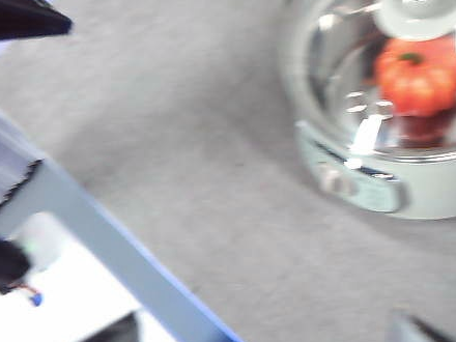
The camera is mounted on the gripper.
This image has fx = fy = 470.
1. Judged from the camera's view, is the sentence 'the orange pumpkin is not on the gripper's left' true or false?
true
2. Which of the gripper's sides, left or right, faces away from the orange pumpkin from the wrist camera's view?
left
